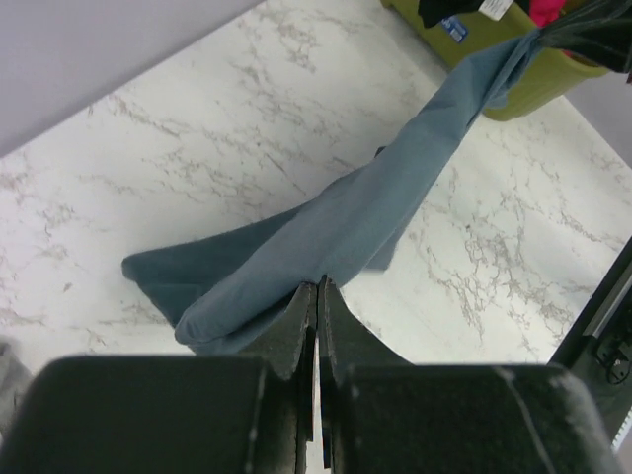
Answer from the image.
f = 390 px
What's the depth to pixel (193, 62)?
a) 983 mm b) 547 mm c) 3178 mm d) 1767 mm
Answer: b
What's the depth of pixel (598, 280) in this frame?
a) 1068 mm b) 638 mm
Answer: b
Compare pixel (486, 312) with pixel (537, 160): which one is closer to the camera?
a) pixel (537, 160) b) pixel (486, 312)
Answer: b
